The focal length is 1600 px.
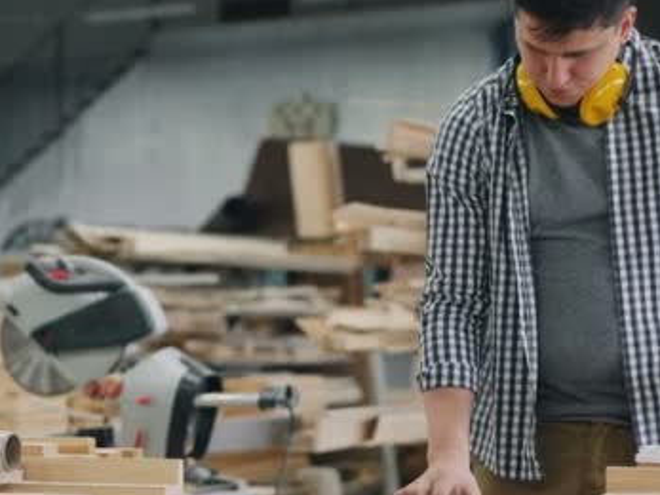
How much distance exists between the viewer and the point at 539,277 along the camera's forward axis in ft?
9.31

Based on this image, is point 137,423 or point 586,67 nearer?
point 586,67

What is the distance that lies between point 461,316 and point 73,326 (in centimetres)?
116

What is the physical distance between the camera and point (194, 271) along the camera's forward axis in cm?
855

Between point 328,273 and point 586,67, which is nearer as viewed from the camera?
point 586,67

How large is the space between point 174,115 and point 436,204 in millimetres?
10018

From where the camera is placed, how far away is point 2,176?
1389cm

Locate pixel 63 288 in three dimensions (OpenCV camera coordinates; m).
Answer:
(-0.60, 0.09, 3.59)

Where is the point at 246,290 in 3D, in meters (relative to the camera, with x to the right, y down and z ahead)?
(-0.44, 0.23, 8.41)

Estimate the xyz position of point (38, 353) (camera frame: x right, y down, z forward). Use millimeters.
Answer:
(-674, 245, 3681)

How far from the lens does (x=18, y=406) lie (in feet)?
18.3

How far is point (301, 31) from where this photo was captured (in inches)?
479

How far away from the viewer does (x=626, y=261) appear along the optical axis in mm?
2777

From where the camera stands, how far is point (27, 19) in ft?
47.2

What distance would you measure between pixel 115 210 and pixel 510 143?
1030 cm

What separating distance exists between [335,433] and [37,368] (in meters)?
3.33

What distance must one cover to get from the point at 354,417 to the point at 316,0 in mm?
6110

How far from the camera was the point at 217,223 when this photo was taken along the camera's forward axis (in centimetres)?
975

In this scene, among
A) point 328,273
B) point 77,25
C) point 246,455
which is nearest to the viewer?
point 246,455

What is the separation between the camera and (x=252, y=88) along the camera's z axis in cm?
1231

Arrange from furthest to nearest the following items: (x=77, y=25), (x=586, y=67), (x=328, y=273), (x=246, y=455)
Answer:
(x=77, y=25), (x=328, y=273), (x=246, y=455), (x=586, y=67)

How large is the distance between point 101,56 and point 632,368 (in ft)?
37.1

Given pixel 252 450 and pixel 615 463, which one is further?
pixel 252 450
